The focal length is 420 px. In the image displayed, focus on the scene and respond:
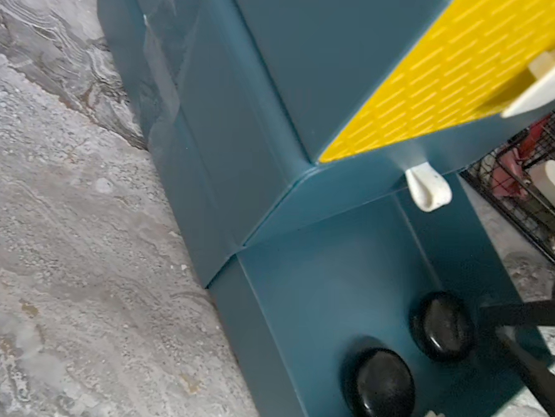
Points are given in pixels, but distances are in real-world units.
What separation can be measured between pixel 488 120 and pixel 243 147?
0.109 meters

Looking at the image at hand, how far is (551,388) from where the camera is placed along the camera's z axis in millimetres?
201

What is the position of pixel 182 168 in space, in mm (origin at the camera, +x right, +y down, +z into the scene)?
(-54, -20, 236)

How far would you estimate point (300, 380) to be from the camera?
26.2 centimetres

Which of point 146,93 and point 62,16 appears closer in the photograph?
point 146,93

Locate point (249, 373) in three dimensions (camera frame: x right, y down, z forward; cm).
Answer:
(-1.7, 9.1, 24.1)

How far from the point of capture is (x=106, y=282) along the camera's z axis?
0.243m

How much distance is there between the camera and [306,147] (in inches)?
5.35

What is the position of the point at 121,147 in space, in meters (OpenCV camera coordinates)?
(-0.104, -0.037, 0.281)

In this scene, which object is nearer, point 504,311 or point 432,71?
point 432,71

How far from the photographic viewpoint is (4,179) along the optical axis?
0.244 m

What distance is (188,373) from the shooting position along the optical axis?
240mm

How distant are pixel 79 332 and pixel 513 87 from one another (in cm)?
23.3

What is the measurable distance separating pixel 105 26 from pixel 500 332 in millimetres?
309

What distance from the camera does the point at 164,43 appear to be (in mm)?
207

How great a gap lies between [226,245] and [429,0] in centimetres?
14.5

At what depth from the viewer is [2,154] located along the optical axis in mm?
249

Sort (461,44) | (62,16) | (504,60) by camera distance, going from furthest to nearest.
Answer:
(62,16), (504,60), (461,44)

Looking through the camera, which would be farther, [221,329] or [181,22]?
[221,329]

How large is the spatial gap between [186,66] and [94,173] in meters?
0.113

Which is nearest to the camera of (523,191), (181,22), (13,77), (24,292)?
(181,22)

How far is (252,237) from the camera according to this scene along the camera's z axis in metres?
0.188

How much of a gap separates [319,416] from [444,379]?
10.7 cm
